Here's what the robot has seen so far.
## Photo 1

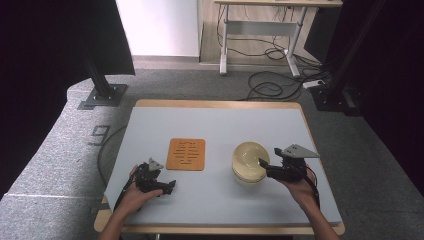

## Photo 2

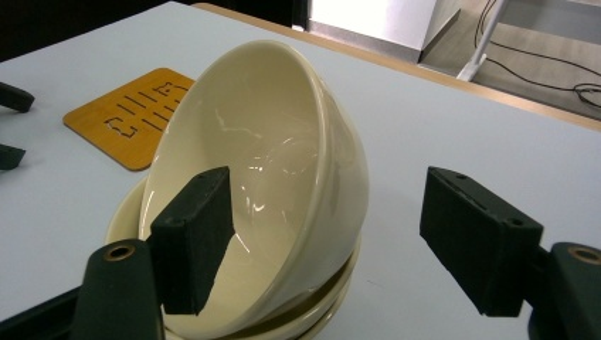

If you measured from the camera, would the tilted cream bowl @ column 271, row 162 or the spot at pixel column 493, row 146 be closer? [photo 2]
the tilted cream bowl @ column 271, row 162
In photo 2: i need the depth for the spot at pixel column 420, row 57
183.0 centimetres
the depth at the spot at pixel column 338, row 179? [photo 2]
9.6 centimetres
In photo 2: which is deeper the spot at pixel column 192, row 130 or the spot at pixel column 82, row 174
the spot at pixel column 82, row 174
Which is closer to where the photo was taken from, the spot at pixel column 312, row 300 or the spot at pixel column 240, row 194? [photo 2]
the spot at pixel column 312, row 300
